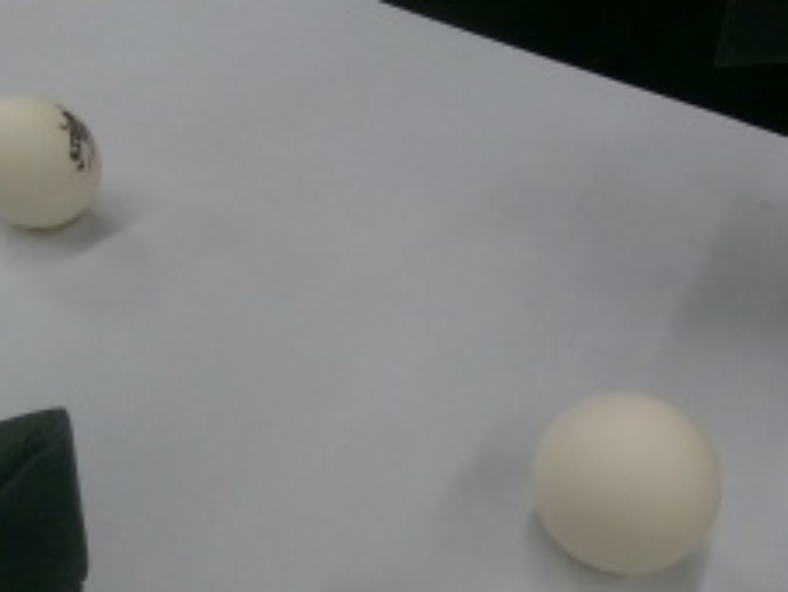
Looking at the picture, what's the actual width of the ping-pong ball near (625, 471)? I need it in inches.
around 1.5 in
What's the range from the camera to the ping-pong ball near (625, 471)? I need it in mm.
around 153 mm
